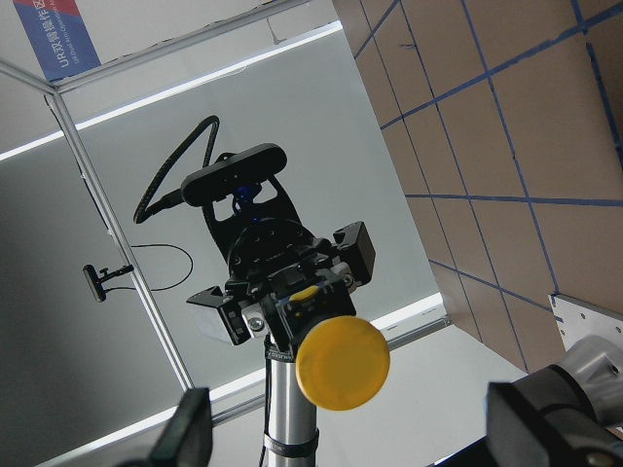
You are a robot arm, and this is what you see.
Measure how far the yellow button near 343,359 is from the gripper's fingertips. (in metres) ~0.022 m
